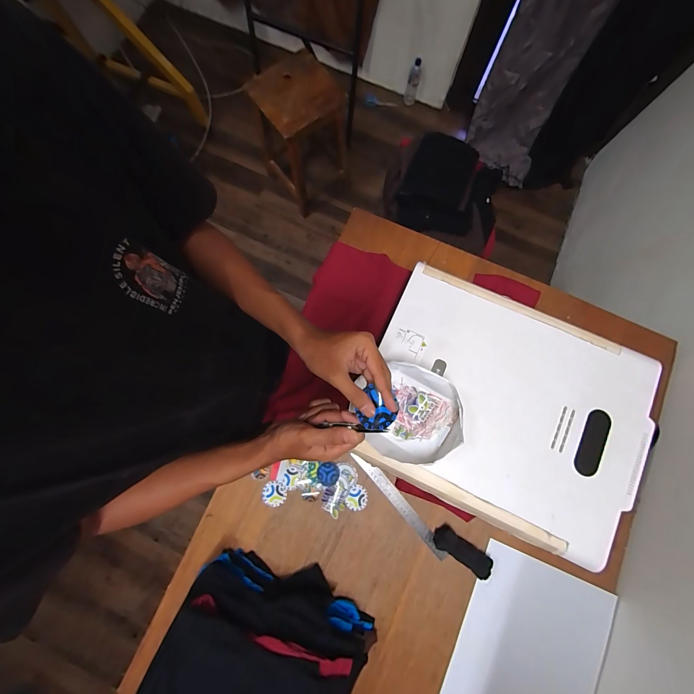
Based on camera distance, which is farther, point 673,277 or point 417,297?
point 673,277

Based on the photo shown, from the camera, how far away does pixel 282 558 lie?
675 millimetres

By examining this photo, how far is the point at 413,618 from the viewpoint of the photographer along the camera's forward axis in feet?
2.130

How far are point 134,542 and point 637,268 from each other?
9.198 feet

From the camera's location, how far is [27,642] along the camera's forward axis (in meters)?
1.347

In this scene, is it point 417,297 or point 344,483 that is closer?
point 417,297

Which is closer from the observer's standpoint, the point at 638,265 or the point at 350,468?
the point at 350,468

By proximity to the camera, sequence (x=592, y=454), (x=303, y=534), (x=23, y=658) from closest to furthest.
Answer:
(x=592, y=454) → (x=303, y=534) → (x=23, y=658)

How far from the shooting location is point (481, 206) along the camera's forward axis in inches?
43.86

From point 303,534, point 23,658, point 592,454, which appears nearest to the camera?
point 592,454

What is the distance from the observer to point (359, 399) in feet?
1.181

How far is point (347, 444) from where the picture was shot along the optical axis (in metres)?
0.372

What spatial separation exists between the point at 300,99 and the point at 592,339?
1.309m

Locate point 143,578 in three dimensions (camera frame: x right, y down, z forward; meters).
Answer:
(-0.931, 1.057, 1.372)

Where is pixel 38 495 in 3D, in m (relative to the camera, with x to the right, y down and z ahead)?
(-0.231, 0.111, 0.225)

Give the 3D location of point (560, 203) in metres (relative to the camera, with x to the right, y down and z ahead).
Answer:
(1.234, -0.831, 1.733)

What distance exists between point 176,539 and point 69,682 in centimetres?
71.7

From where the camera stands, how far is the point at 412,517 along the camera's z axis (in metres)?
0.683

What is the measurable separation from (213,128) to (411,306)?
1903mm

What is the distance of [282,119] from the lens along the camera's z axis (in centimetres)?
117.1

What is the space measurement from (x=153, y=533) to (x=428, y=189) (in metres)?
1.899

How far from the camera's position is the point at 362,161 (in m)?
1.763

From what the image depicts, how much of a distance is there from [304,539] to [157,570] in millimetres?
1200
